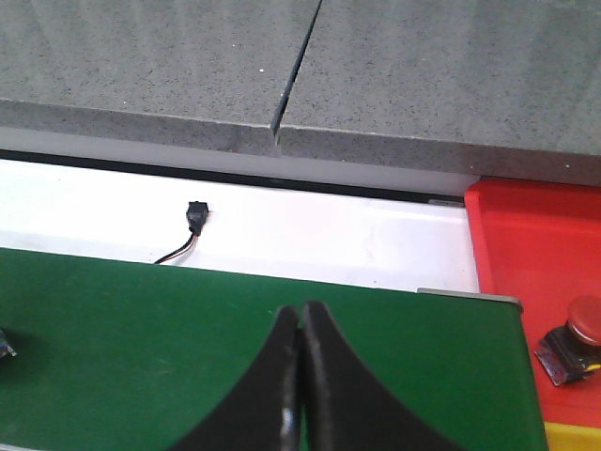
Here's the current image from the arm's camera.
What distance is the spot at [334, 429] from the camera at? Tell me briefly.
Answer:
The range from the camera to the spot at [334, 429] is 6.5 centimeters.
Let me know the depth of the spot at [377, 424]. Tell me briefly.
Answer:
In this image, the depth of the spot at [377, 424] is roughly 6.6 centimeters.
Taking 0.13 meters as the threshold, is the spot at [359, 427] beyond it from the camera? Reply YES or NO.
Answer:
NO
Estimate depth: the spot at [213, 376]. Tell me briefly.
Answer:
The camera is separated from the spot at [213, 376] by 31.8 centimeters.
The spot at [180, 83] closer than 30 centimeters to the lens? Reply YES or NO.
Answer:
NO
